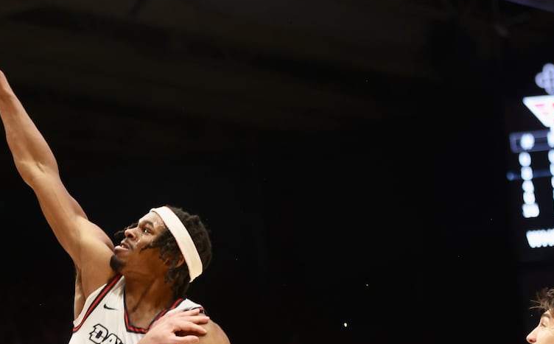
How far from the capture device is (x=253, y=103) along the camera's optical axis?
19.3 metres

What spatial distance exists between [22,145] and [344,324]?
1552 cm

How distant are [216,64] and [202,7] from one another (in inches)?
82.4

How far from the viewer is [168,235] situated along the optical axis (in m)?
5.05

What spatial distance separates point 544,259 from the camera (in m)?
13.2

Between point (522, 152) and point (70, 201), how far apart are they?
355 inches

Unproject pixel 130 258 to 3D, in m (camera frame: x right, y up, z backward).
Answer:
(-0.57, -0.34, -5.05)

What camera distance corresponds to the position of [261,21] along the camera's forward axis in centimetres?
1646

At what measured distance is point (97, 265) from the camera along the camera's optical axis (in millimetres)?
5106

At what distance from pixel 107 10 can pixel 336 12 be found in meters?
2.93

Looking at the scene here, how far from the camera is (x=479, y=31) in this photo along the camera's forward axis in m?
17.8

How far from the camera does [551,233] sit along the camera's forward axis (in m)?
13.3

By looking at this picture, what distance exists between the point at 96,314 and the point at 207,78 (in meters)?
13.4

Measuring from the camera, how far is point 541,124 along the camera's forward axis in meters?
13.7

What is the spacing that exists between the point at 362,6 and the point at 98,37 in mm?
3432

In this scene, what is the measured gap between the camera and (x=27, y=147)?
5.23 metres

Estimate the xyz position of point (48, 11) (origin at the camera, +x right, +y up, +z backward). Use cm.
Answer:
(-288, 203, -1644)

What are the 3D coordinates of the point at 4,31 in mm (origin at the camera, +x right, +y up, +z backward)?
(-3409, 1767, -16263)
